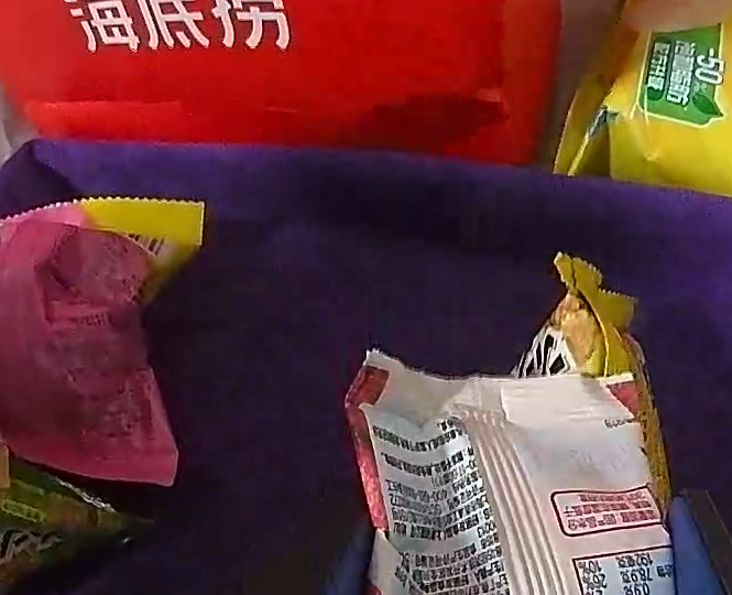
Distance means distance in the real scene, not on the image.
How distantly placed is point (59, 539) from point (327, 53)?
6.40 inches

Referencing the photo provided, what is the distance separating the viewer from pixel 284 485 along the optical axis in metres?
0.20

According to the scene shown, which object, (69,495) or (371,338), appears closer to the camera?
(69,495)

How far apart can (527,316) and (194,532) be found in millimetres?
121

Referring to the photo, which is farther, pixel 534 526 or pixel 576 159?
pixel 576 159

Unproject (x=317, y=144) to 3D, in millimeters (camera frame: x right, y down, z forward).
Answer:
(-18, -52, 230)

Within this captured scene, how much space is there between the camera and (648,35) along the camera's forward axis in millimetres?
210

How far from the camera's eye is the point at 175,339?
9.05 inches

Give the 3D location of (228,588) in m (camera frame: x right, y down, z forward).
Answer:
(-0.043, 0.081, 0.181)

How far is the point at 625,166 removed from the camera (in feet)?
0.67

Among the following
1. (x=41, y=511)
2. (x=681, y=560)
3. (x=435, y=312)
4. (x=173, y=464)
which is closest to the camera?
(x=681, y=560)

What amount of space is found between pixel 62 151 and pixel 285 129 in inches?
4.39

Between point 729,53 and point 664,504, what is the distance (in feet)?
0.55

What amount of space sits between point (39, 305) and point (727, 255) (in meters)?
0.20

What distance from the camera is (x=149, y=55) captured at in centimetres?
22.3

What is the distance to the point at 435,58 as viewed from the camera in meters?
0.18

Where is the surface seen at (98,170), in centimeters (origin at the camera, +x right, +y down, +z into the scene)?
(-11.3, -5.2, 26.5)

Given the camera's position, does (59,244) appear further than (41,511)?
Yes

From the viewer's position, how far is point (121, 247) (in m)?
0.21

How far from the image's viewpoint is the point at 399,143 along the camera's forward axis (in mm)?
217

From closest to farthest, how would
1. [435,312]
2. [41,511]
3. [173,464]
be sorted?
[41,511]
[173,464]
[435,312]

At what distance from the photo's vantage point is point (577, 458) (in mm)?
114
